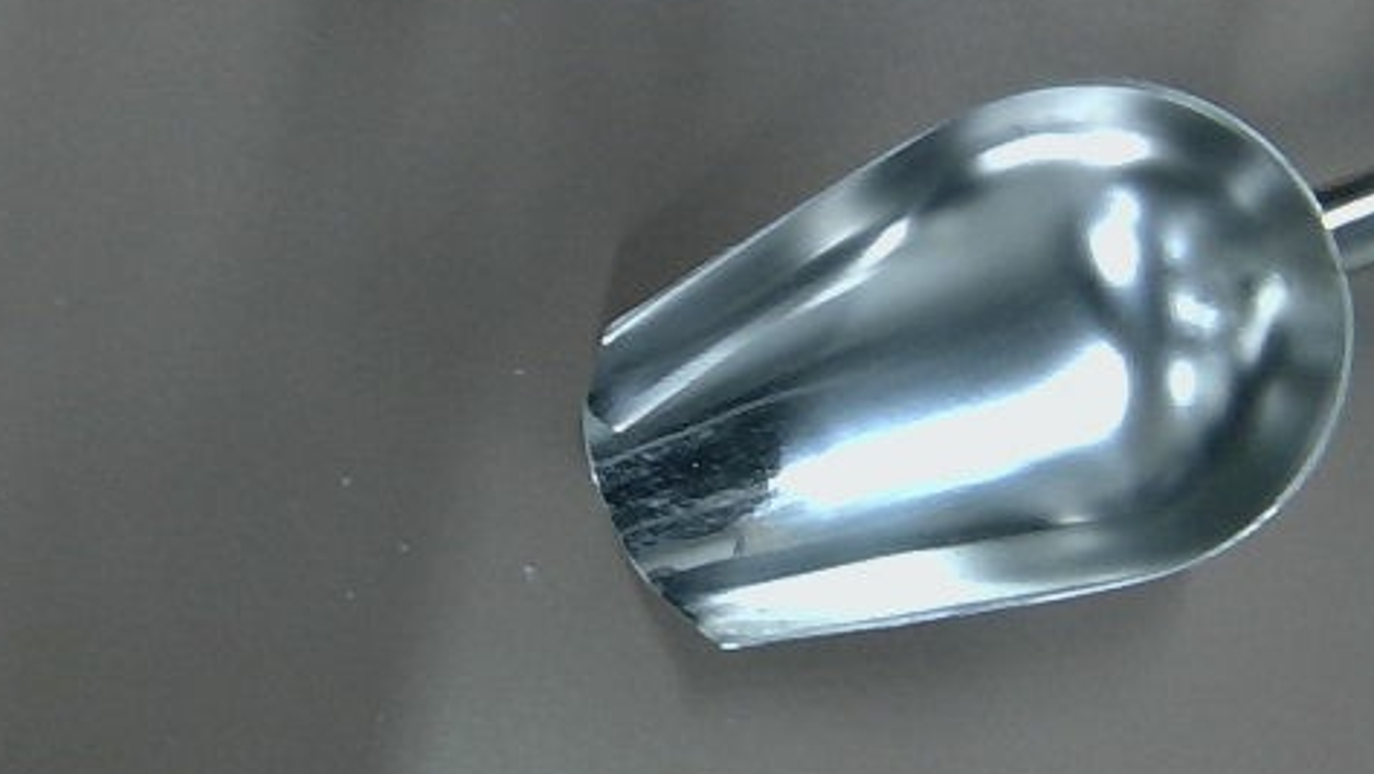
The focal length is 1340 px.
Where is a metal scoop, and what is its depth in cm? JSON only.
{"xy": [1033, 363], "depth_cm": 27.1}
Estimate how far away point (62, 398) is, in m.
0.285
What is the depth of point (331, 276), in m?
0.288
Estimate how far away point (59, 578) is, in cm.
28.3
